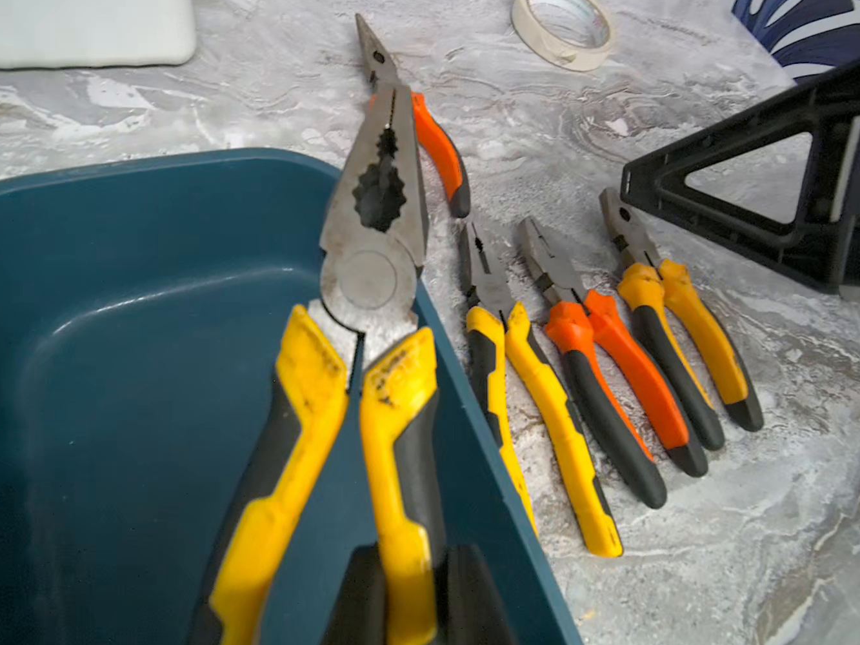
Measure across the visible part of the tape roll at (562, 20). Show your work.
Physical size: about 9.2 cm
Opposite edges: (515, 0), (610, 47)
Size in pixels = sqrt((610 - 515)^2 + (47 - 0)^2) = 106 px
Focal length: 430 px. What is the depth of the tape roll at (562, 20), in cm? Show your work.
Distance = focal length * physical size / size in pixels = 430 * 9.2 / 106 = 37.3 cm
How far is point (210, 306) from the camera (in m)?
0.20
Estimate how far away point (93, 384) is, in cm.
17.6
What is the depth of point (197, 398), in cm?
18.5
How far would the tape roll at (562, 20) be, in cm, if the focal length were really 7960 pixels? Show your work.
Distance = focal length * physical size / size in pixels = 7960 * 9.2 / 106 = 690.9 cm
